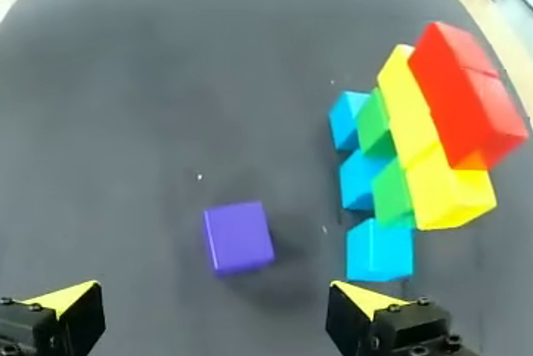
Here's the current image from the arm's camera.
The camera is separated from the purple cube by 15 centimetres.
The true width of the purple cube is 3 centimetres.
